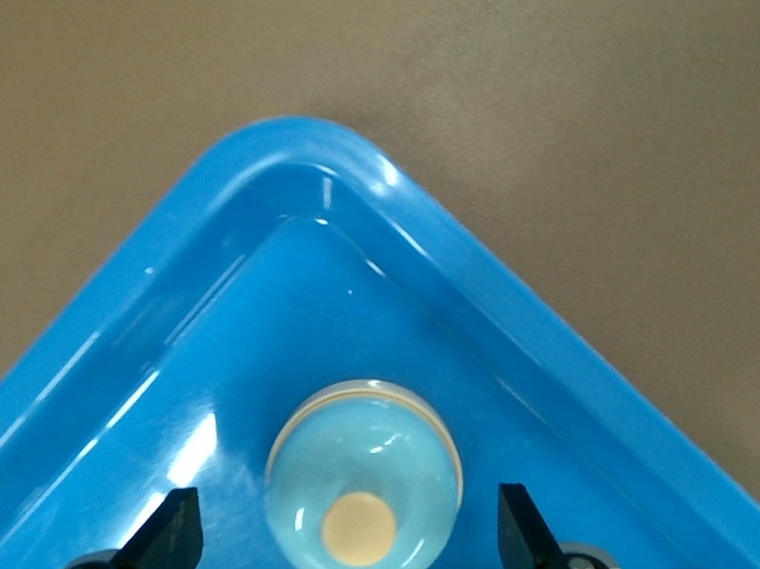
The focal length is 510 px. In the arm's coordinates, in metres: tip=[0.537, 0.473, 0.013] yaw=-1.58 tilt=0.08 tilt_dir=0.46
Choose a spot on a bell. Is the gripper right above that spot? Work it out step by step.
Bell: at (363, 497)
Where the gripper would land: (349, 495)
Offset right in the picture ≈ 0.006 m
Offset up in the picture ≈ 0.008 m
Picture right, in the arm's axes = (cos(yaw), sin(yaw)) = (cos(-1.58), sin(-1.58)) = (-0.009, -1.000)
Picture up, in the arm's axes = (-sin(yaw), cos(yaw)) = (1.000, -0.009)
Move = offset right · picture right + offset up · picture up = 0.006 · (-0.009, -1.000) + 0.008 · (1.000, -0.009) = (0.008, -0.006) m
New position = tip + move = (0.537, 0.473) + (0.008, -0.006) = (0.545, 0.467) m
Distance to move = √(0.008² + (-0.006)²) = 0.010 m
Lined up (within 0.02 m)? 0.010 < 0.02, so yes
